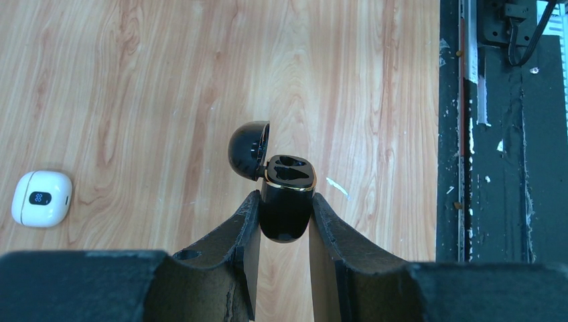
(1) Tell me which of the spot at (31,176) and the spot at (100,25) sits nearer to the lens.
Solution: spot at (31,176)
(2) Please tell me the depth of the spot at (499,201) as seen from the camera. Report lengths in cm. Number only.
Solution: 32.1
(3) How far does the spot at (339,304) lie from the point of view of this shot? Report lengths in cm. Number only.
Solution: 6.9
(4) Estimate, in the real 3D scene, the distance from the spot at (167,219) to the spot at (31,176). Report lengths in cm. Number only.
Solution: 13.0
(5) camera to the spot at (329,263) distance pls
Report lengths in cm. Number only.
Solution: 8.2
